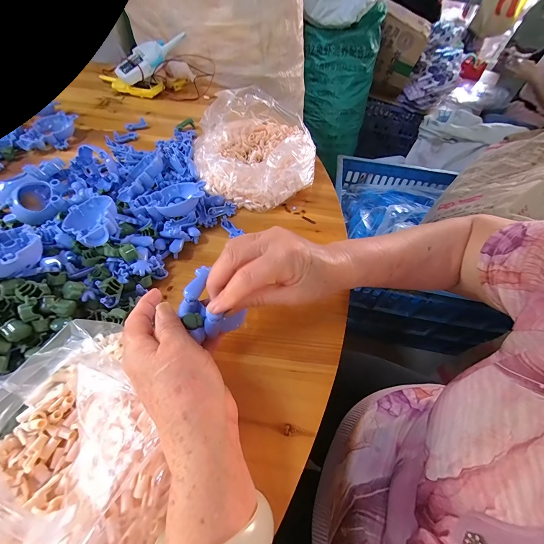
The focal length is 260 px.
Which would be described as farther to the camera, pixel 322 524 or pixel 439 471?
pixel 322 524

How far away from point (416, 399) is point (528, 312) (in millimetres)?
178

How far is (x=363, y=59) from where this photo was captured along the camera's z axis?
4.163 ft

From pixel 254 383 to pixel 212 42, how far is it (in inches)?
30.28

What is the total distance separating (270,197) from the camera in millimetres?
376

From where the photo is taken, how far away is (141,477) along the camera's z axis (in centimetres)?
17.9

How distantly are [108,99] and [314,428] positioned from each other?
0.743 m

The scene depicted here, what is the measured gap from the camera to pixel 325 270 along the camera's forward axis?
0.708 ft

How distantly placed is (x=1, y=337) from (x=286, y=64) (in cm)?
82.5

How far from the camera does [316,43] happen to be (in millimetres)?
1220

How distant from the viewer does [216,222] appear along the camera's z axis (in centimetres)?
35.7

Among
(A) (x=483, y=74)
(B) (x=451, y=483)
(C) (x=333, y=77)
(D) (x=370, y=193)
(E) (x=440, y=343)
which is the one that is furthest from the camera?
(A) (x=483, y=74)

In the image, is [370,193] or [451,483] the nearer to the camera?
[451,483]

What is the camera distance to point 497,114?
148.3 centimetres

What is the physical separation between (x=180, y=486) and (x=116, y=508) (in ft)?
0.239

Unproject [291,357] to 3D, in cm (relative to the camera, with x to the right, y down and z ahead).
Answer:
(2.0, 8.5, 26.3)

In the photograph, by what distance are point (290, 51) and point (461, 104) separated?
1285 millimetres

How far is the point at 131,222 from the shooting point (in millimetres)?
318

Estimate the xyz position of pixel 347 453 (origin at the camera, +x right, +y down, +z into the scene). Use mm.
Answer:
(89, 211, 306)

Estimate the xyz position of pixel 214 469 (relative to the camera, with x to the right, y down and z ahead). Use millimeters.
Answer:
(-31, 108, 143)

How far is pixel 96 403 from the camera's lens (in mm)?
198

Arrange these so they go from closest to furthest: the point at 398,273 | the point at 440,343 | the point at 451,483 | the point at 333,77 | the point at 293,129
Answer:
the point at 451,483 → the point at 398,273 → the point at 293,129 → the point at 440,343 → the point at 333,77

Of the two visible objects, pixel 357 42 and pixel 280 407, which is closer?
pixel 280 407
